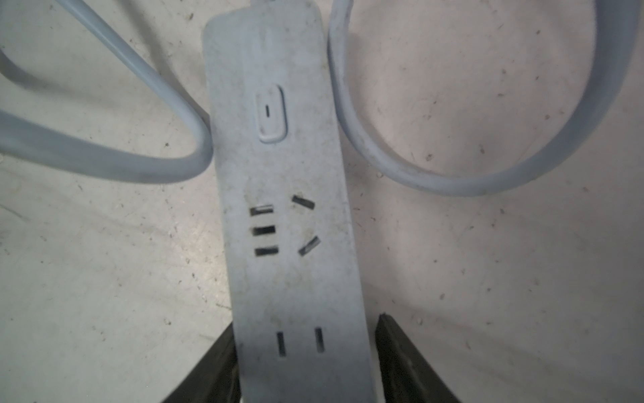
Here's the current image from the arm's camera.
1. aligned with the power strip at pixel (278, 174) within 4.5 cm? True or false?
False.
2. Ignoring left-right and up-down, how far ahead of the fingers along the gripper's pointing direction is the power strip? Give it in cm.
1.2 cm.
